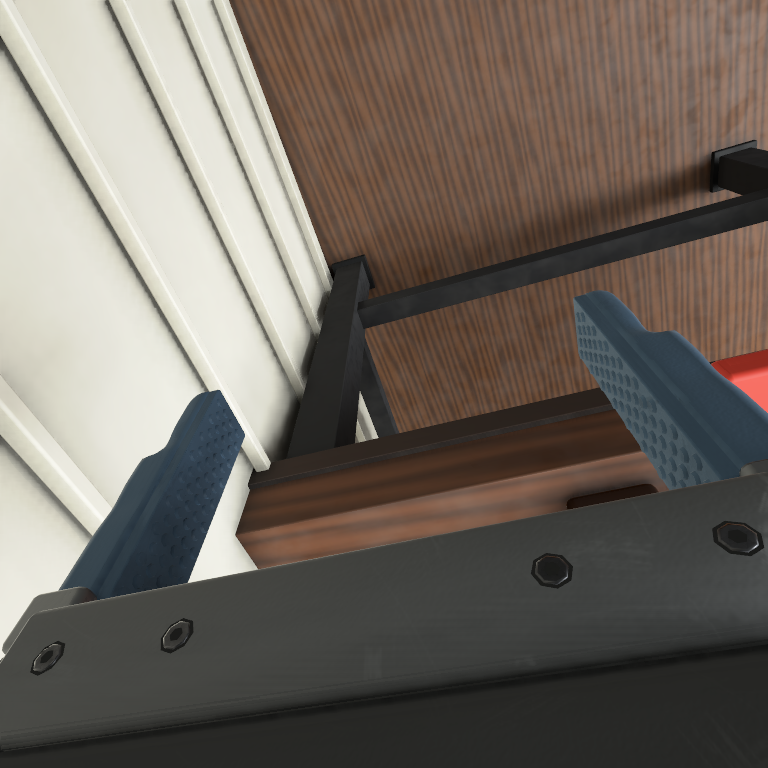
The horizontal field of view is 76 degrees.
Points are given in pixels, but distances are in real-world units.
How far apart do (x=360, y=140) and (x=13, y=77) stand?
739mm

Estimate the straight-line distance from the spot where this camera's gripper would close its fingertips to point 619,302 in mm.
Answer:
66

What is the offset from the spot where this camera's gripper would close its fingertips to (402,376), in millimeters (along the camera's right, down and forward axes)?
(45, -16, 1124)

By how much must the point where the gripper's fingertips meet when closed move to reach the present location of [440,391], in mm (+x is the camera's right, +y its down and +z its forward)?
(146, 24, 1148)

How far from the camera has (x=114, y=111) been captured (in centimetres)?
43.4

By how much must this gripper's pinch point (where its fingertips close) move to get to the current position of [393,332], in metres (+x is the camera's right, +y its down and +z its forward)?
(0.020, -0.123, 1.056)

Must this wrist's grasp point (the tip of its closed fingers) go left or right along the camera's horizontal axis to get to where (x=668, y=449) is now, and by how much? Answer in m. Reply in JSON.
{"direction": "right", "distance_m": 0.051}

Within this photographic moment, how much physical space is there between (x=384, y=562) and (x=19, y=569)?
0.889 feet

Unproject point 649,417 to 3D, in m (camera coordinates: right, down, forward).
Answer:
(0.054, 0.007, 0.101)

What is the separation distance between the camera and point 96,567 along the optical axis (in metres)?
0.102

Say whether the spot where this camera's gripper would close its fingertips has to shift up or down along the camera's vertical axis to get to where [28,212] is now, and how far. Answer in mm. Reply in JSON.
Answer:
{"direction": "up", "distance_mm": 105}

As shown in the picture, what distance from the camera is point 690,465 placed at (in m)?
0.088

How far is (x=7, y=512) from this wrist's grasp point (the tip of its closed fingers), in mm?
230

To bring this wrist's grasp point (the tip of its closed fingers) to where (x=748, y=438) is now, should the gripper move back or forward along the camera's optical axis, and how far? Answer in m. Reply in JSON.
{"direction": "back", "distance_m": 0.073}

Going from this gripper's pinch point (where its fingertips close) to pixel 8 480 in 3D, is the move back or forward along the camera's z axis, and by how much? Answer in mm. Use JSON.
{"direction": "forward", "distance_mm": 102}

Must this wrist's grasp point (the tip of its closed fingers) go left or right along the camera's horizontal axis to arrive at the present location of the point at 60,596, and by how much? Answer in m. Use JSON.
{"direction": "left", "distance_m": 0.065}

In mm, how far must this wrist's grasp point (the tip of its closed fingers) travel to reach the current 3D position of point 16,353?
247

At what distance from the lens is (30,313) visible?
29.5 centimetres

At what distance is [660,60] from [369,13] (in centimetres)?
53.9

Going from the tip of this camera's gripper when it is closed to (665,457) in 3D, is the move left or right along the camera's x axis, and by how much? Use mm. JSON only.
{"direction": "right", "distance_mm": 54}
